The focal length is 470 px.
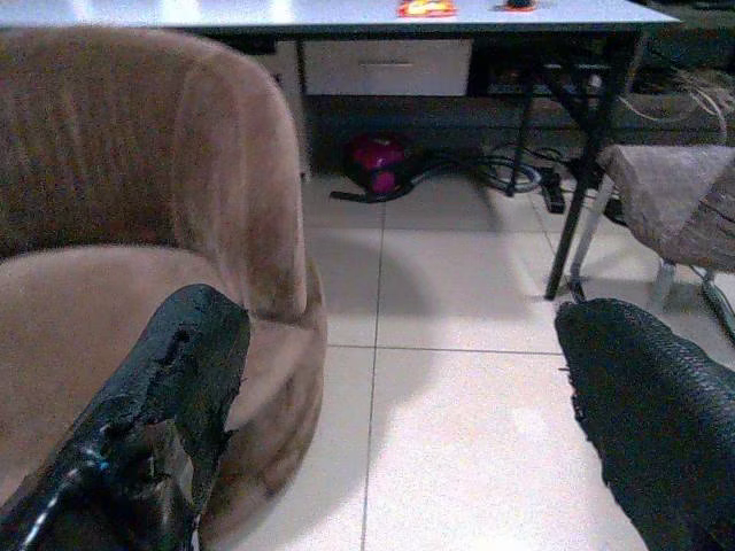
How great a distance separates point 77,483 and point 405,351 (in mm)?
1138

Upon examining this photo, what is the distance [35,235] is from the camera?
0.877 m

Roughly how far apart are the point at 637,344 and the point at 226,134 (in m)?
0.677

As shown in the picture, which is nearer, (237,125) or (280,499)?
(237,125)

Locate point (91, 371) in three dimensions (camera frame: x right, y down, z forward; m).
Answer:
(-0.374, 0.135, 0.626)

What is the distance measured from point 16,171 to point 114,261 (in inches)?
8.84

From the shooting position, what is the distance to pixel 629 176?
100.8cm

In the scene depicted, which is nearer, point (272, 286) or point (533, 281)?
point (272, 286)

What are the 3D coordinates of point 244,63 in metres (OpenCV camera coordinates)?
(-0.202, -0.337, 0.752)

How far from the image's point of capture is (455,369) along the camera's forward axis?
3.735ft

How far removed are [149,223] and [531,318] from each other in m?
0.963

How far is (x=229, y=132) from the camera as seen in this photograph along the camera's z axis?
2.197ft

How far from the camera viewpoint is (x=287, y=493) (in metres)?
0.901

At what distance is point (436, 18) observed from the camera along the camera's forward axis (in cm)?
89.3

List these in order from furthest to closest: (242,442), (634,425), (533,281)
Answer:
1. (533,281)
2. (242,442)
3. (634,425)

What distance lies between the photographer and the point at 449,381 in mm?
1107

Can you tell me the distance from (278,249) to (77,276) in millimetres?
429

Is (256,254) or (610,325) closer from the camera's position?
(610,325)

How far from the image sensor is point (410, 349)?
1.193 m

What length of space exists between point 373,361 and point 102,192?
69.9 centimetres

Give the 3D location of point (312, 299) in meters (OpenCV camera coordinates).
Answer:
(-0.095, 0.047, 0.799)

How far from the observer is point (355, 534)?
832mm

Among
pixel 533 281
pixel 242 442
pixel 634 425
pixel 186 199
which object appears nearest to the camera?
pixel 634 425
